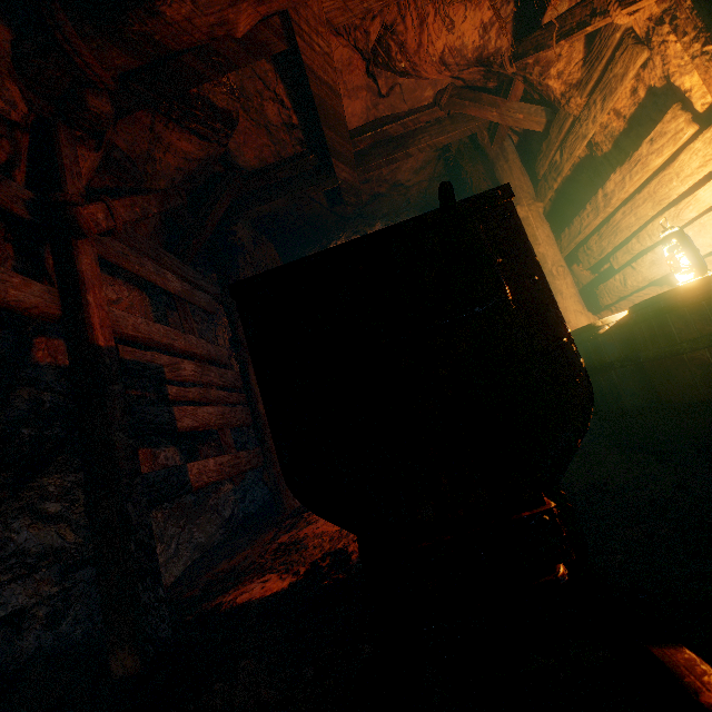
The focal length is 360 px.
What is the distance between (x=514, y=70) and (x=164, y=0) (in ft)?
10.5

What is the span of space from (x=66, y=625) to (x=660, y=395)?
14.1 ft

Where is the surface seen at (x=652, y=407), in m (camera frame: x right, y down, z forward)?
(2.04, 0.36, 2.45)

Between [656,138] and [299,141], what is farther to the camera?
[299,141]

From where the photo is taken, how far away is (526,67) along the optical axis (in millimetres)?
3543

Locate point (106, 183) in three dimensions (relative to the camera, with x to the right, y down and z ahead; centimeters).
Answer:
(-238, -165, 339)

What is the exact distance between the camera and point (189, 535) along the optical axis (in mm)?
4102

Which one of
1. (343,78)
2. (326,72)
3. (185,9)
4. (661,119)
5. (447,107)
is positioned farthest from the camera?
(447,107)

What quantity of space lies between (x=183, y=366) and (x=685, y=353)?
3919 mm

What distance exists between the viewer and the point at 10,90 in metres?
2.31

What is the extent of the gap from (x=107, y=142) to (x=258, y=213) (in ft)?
6.65

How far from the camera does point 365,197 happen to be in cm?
588

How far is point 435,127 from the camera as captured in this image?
4703 millimetres

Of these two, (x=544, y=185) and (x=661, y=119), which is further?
(x=544, y=185)

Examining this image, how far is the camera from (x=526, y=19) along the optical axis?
10.7 feet

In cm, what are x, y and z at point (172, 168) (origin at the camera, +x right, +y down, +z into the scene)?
(-191, -195, 371)

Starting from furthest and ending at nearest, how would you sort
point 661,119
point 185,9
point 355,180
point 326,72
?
point 355,180 > point 326,72 > point 661,119 > point 185,9

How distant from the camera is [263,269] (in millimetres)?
5512

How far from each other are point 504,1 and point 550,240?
95.2 inches

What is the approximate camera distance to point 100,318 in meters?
2.42

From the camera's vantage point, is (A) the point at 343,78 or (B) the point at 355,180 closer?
(A) the point at 343,78

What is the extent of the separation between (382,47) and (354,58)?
30cm

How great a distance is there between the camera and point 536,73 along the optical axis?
3533mm
